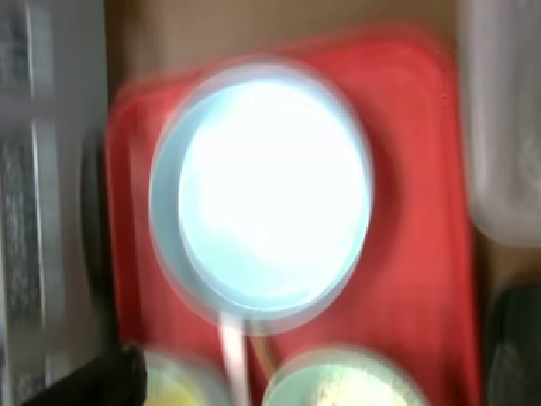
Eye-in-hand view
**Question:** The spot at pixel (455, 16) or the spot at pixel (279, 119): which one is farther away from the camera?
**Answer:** The spot at pixel (279, 119).

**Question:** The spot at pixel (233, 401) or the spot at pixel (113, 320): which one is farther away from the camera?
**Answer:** The spot at pixel (113, 320).

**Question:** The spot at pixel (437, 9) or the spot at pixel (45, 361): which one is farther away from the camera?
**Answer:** The spot at pixel (45, 361).

